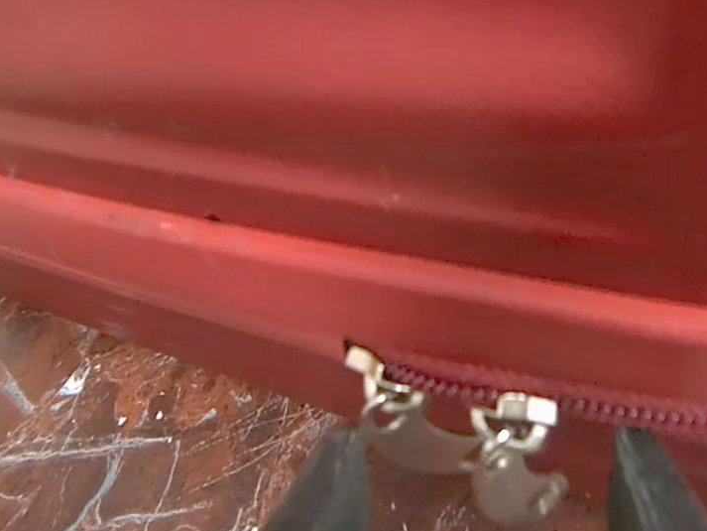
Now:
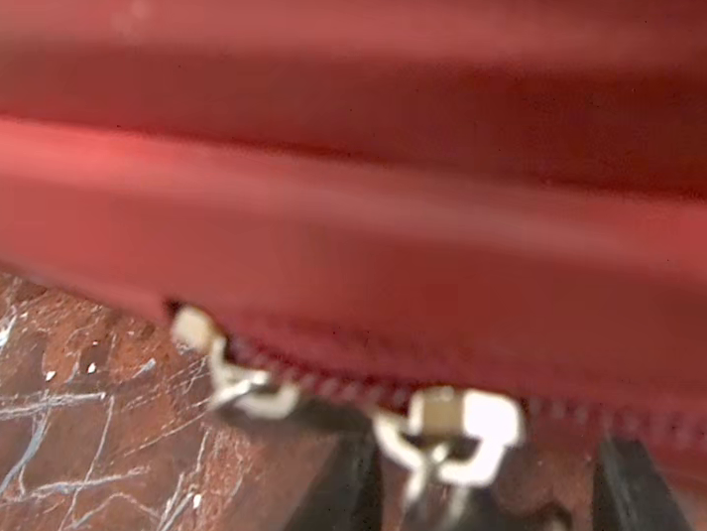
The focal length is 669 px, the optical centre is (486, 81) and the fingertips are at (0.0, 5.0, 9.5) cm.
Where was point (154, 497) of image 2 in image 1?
[216, 529]
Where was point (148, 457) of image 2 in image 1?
[210, 493]
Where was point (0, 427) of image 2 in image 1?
[78, 464]
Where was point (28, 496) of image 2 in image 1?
[104, 526]
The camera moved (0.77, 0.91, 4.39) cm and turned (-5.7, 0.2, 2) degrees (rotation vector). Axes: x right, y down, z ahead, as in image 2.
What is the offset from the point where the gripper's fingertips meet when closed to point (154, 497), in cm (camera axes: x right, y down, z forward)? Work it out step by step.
Match in image 1: (216, 529)
Lens distortion: small
Corrected for the turn = (216, 529) rotated by (5.7, -0.2, -2) degrees = (243, 447)
Shift in x = 243 - 154 = 89 px
Pixels from centre = 243 - 486 = -243 px
Depth = (focal length × move right - pixels from centre × move ahead) / shift = (669 × 0.77 - (-243) × 4.39) / 89 = (515.13 - (-1066.77)) / 89 = 1581.9 / 89 = 17.8 cm
Right of the camera ≈ -8.9 cm
Down from the camera ≈ 10.4 cm
Offset = (right, down, depth) - fingertips = (-8.9, 10.4, 17.8) - (0.0, 5.0, 9.5) = (-8.9, 5.4, 8.3) cm
Between the fingers? no
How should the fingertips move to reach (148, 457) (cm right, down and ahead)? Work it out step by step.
Match in image 1: (210, 493)
Lens distortion: small
Corrected for the turn = (210, 493) rotated by (5.7, -0.2, -2) degrees = (235, 415)
Shift in x = 235 - 148 = 87 px
Pixels from centre = 235 - 486 = -251 px
Depth = (focal length × move right - pixels from centre × move ahead) / shift = (669 × 0.77 - (-251) × 4.39) / 87 = (515.13 - (-1101.89)) / 87 = 1617.02 / 87 = 18.6 cm
Right of the camera ≈ -9.4 cm
Down from the camera ≈ 9.8 cm
Offset = (right, down, depth) - fingertips = (-9.4, 9.8, 18.6) - (0.0, 5.0, 9.5) = (-9.4, 4.8, 9.1) cm
Between the fingers? no
